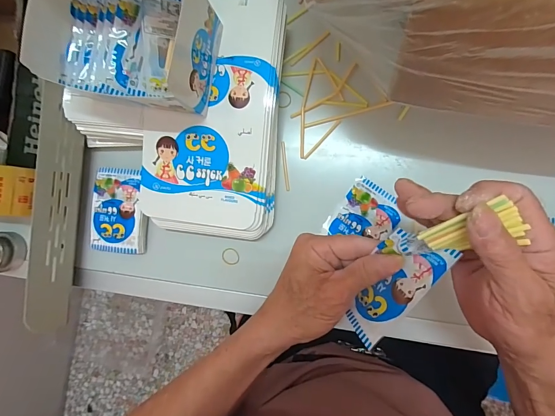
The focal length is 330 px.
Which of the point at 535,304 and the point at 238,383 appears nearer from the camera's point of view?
the point at 535,304

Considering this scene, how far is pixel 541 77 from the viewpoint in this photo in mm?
208

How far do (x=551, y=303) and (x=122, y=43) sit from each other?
1.328ft

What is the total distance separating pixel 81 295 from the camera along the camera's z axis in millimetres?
1106

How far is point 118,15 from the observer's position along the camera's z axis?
0.313m

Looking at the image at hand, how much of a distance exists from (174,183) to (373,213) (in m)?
0.231

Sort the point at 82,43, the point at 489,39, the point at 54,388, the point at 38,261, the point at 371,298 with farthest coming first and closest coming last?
1. the point at 54,388
2. the point at 38,261
3. the point at 82,43
4. the point at 371,298
5. the point at 489,39

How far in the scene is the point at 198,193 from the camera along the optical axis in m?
0.371

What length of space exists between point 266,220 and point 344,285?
139 millimetres

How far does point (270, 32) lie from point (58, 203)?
31.0cm

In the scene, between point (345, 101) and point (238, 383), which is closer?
point (238, 383)

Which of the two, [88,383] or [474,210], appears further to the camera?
[88,383]

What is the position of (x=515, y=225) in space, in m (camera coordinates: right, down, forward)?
(0.156, 0.011, 0.210)

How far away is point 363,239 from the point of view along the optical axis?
284 mm

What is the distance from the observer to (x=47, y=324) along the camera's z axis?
396 millimetres

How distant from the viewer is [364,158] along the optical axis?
1.258ft

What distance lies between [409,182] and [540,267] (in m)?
0.097

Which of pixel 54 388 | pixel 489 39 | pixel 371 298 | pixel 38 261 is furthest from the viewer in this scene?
pixel 54 388

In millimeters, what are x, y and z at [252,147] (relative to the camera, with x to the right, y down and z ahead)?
(-26, -66, 352)

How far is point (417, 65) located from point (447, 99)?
0.045 m

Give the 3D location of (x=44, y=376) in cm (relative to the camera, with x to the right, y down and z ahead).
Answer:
(-71.6, 51.6, 105.3)

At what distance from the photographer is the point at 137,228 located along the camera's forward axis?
406 mm

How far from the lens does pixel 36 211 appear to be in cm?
36.8
